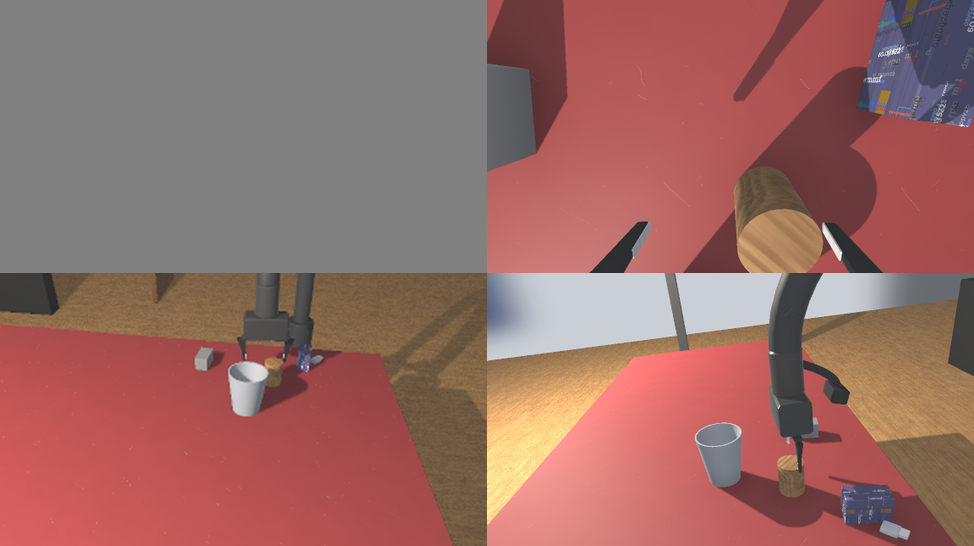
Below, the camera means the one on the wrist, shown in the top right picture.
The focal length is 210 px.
- How much should the hand move in the plane perpendicular to the gripper's axis to point right at the box near (922,62) in millimetres? Number only. Count right and down as positive.
= [95, -87]
- In the approach direction, what's the distance between the fingertips and the box near (922,62) in millimetres? Number only.
= 15
